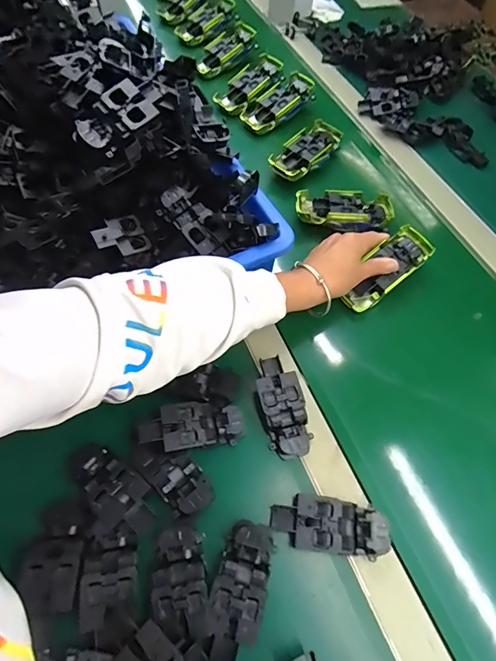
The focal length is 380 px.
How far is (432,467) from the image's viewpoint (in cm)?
44.0

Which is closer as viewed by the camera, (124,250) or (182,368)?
(182,368)

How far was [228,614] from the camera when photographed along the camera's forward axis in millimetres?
295

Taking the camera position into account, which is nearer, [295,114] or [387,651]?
[387,651]

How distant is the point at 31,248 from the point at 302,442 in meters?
0.333

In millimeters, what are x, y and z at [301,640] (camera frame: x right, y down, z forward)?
(43, 252, 307)

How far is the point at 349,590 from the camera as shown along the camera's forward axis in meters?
0.320

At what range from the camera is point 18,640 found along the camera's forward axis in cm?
23.2

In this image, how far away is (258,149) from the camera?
24.99 inches

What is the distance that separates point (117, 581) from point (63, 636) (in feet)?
0.158

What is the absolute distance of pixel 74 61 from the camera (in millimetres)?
393

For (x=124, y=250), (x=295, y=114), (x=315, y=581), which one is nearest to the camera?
(x=315, y=581)

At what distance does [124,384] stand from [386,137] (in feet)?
1.993

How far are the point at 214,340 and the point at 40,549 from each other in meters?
0.225

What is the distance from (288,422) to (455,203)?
1.467ft

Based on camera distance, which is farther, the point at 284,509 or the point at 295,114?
the point at 295,114

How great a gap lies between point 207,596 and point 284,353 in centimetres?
22.5

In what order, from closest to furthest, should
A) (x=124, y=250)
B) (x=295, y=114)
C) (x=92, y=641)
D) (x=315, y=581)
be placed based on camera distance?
(x=92, y=641) < (x=315, y=581) < (x=124, y=250) < (x=295, y=114)

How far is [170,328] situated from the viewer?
0.952 ft

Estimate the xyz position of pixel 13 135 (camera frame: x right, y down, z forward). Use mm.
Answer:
(-260, -217, 421)

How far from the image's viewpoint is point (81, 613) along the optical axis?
0.946ft

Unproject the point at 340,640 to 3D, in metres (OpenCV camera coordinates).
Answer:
(0.073, 0.246, 0.301)

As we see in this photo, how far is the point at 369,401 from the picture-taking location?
47.1 cm
